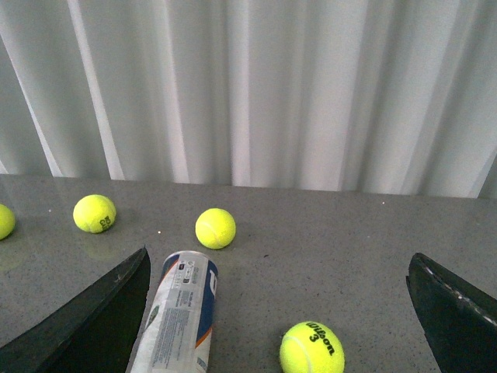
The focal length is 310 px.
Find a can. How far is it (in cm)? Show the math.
Position in the image: (180, 319)
Opposite edges: (150, 310), (214, 319)
Size in the image = sqrt((214 - 150)**2 + (319 - 310)**2) = 65 px
Actual size ~ 7.4 cm
Depth = focal length * actual size / size in the image = 310 * 7.4 / 65 = 35.3 cm
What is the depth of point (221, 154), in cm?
72.7
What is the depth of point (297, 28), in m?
0.568
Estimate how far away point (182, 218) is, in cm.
61.4
